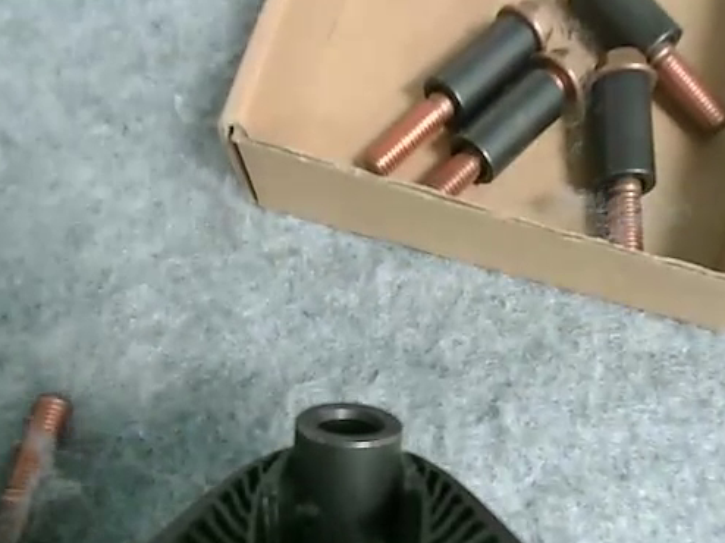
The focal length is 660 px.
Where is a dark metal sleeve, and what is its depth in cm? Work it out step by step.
Location: (621, 18)
Endpoints: (584, 22), (675, 22)
Apparent size = 675 - 584 = 91 px
Real size ≈ 2.8 cm
Distance = focal length · real size / apparent size = 660 · 2.8 / 91 = 20.3 cm
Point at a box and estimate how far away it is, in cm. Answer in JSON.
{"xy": [335, 62], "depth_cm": 21.6}
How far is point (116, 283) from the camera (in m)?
0.194
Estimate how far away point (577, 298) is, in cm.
19.5
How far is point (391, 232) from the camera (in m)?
0.193
